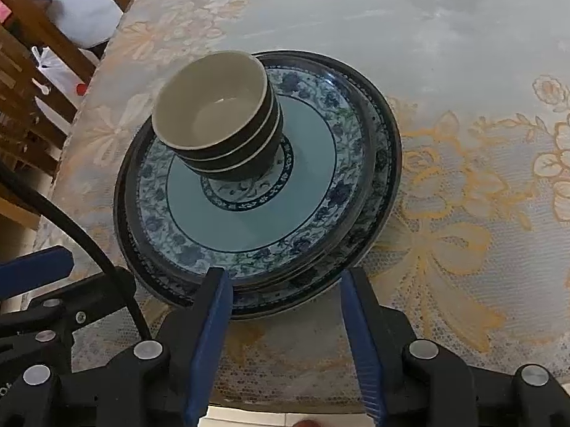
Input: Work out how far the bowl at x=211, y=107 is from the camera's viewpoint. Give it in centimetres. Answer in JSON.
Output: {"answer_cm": 19.0}
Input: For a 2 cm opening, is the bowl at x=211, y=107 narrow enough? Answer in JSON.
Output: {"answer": false}
